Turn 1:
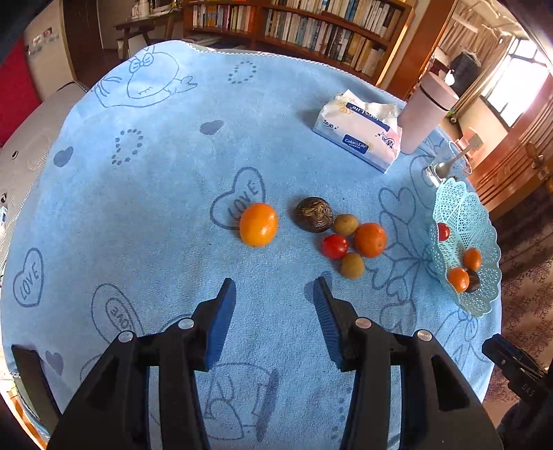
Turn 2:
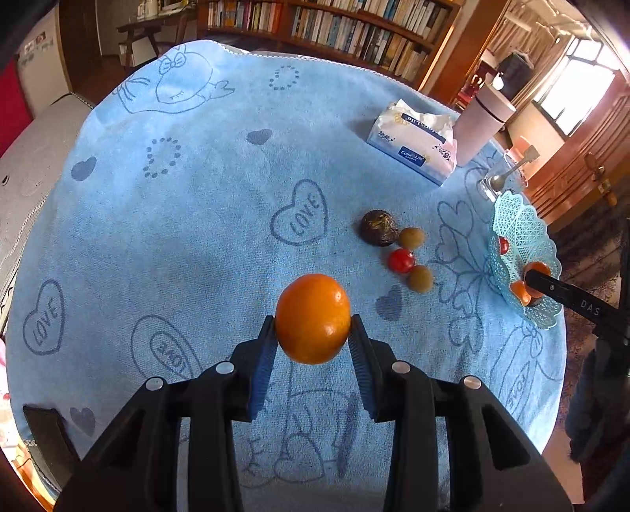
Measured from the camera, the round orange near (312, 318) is 10.3cm away.
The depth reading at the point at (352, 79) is 34.7cm.
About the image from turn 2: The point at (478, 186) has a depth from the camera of 33.7cm.
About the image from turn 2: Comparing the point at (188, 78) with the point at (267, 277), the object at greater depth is the point at (188, 78).
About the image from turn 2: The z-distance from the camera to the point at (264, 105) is 29.9cm.
